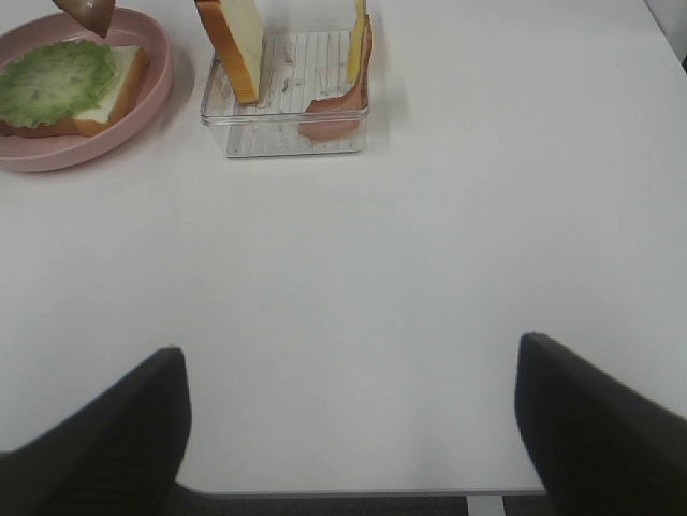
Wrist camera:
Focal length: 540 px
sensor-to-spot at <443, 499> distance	300 millimetres.
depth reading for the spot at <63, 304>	381 millimetres.
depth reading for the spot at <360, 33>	469 millimetres.
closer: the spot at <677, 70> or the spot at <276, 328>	The spot at <276, 328>.
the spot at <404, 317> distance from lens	358 millimetres.
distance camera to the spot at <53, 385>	348 millimetres.
